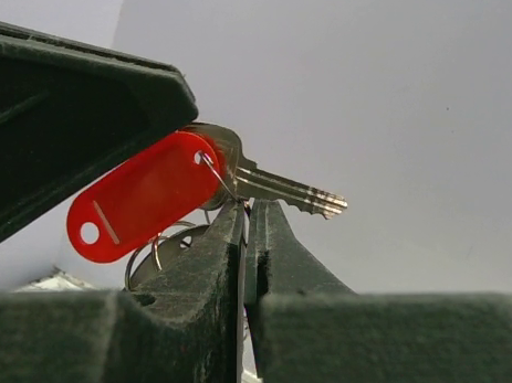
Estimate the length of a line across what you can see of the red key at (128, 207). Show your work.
True span ≈ 4.9 cm
Edges: (73, 246), (213, 148)
Span in pixels = √((213 − 73)² + (246 − 148)²) = 171 px
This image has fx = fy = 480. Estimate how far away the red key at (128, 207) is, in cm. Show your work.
Distance from the camera = focal length × true span / span in pixels = 480 × 4.9 / 171 = 13.8 cm
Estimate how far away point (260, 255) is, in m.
0.10
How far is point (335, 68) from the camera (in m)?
0.69
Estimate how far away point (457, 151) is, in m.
0.64
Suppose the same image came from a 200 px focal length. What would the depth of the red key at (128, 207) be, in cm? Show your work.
Distance from the camera = focal length × true span / span in pixels = 200 × 4.9 / 171 = 5.7 cm
